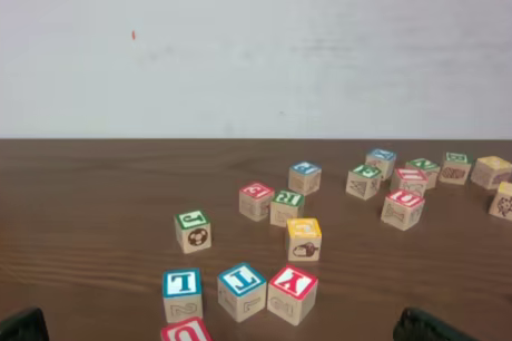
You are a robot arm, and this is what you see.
<question>A lid slides in horizontally and hides the red-faced cube at column 404, row 204 only after hiding the block at column 240, row 280. From which side of the image does it enter: right or left? Format: JSON</question>
<answer>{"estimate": "left"}</answer>
<question>Would a rightward swipe starting at the block at column 240, row 280, as seen by the camera, head toward the red-faced cube at column 404, row 204? Format: JSON</question>
<answer>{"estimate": "yes"}</answer>
